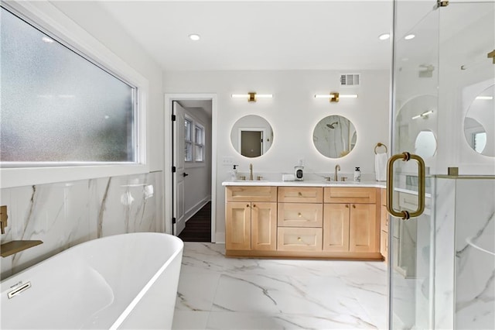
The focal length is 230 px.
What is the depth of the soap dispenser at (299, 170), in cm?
304.1
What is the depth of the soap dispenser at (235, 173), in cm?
309.0
